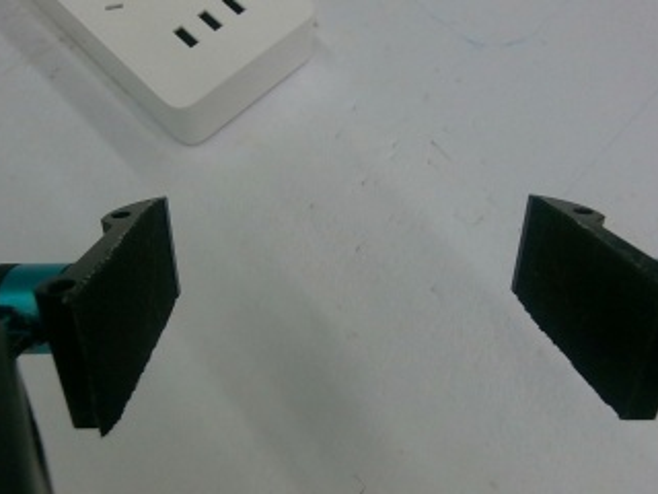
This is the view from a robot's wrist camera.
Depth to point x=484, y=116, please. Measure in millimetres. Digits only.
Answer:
232
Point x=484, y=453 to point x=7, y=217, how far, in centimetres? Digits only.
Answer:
22
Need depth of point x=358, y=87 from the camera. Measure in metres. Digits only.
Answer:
0.23
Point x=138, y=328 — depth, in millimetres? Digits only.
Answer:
88
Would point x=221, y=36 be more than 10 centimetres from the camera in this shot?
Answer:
yep
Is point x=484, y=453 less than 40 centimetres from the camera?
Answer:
yep
